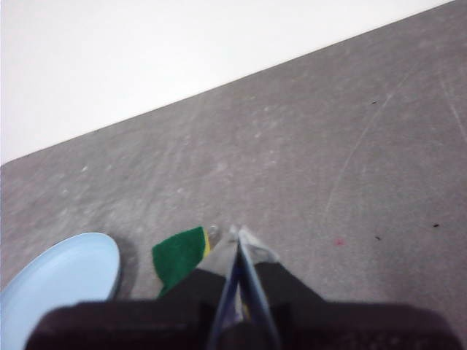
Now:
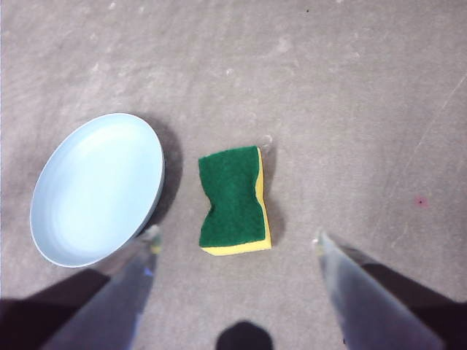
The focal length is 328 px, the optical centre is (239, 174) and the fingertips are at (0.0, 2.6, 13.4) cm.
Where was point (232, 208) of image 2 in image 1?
[182, 277]
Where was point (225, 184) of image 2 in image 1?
[176, 259]
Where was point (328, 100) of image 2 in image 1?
[258, 192]
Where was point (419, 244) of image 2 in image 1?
[346, 274]
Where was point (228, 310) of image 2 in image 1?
out of view
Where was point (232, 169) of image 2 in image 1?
[181, 247]
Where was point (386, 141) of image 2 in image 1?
[304, 208]
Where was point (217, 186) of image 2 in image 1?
[168, 264]
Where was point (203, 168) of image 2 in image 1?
[156, 253]
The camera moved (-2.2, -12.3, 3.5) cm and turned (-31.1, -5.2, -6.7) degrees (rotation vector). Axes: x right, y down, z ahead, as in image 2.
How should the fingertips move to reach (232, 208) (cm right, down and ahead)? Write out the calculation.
In image 1: (182, 277)
Lens distortion: small
Without the rotation = (182, 277) rotated by (31.1, 5.2, 6.7) degrees = (213, 89)
Shift in y = 89 - 208 = -119 px
Pixels from centre = 89 - 174 = -85 px
Depth = (focal length * move down - pixels from centre * move ahead) / shift = (328 * (-12.3) - (-85) * 3.5) / (-119) = (-4034.4 - (-297.5)) / (-119) = -3736.9 / (-119) = 31.4 cm
Right of the camera = (x - centre x) * depth / focal length = (232 - 239) * 31.4 / 328 = -0.7 cm
Down from the camera = (y - centre y) * depth / focal length = (208 - 174) * 31.4 / 328 = 3.3 cm
From the fingertips = (right, down, depth) - fingertips = (-0.7, 3.3, 31.4) - (0.0, 2.6, 13.4) = (-0.7, 0.7, 18.0) cm
If I closed now, would that point be between the fingertips? no
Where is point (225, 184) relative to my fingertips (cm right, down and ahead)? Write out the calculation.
In image 1: (176, 259)
Lens distortion: small
Without the rotation = (176, 259) rotated by (31.1, 5.2, 6.7) degrees = (208, 70)
Shift in y = 70 - 184 = -114 px
Pixels from centre = 70 - 174 = -104 px
Depth = (focal length * move down - pixels from centre * move ahead) / shift = (328 * (-12.3) - (-104) * 3.5) / (-114) = (-4034.4 - (-364)) / (-114) = -3670.4 / (-114) = 32.2 cm
Right of the camera = (x - centre x) * depth / focal length = (225 - 239) * 32.2 / 328 = -1.4 cm
Down from the camera = (y - centre y) * depth / focal length = (184 - 174) * 32.2 / 328 = 1.0 cm
From the fingertips = (right, down, depth) - fingertips = (-1.4, 1.0, 32.2) - (0.0, 2.6, 13.4) = (-1.4, -1.6, 18.8) cm
If I closed now, would that point be between the fingertips? no
